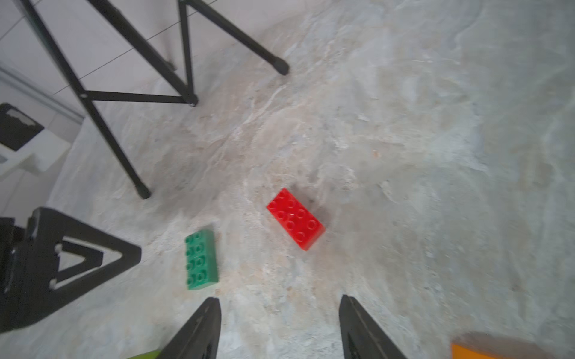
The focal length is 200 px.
From the tips of the fingers, how far forward along the approach axis is the red brick at pixel (296, 218)?
[1] 5.8cm [2] 11.9cm [3] 24.7cm
[2] 11.9cm
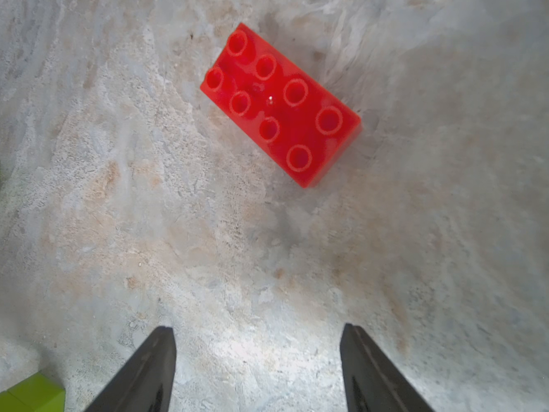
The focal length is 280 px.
From the tips of the fingers, how far forward along the approach axis is the red brick at pixel (279, 105)?
[1] 8.7cm [2] 4.8cm [3] 2.6cm
[2] 4.8cm
